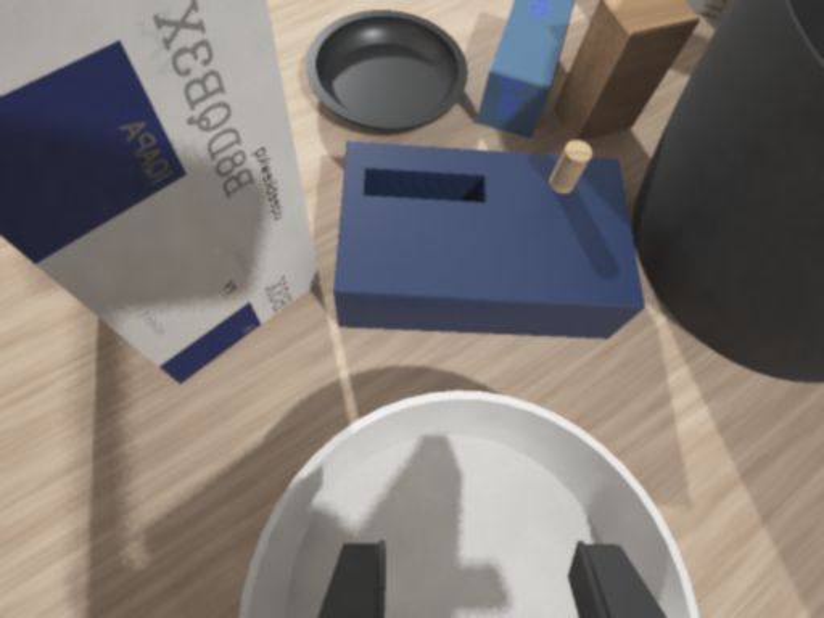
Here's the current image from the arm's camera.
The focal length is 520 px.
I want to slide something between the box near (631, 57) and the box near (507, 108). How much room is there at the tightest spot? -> 6 mm
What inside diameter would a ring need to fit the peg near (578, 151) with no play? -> 9 mm
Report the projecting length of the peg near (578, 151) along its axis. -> 17 mm
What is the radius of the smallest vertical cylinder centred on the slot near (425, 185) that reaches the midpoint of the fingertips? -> 117 mm
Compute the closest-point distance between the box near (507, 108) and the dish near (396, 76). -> 9 mm
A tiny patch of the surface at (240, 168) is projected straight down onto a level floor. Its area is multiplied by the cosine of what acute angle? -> 90°
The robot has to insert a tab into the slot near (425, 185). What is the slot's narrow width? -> 12 mm
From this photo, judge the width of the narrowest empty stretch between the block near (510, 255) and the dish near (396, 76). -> 24 mm
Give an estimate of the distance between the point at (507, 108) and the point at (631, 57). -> 50 mm
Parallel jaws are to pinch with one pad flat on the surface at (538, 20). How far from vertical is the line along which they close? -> 0°
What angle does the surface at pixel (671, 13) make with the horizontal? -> 0°
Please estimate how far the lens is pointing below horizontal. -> 66°
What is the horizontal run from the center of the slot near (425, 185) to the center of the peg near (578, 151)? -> 49 mm
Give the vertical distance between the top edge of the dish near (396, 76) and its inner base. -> 9 mm
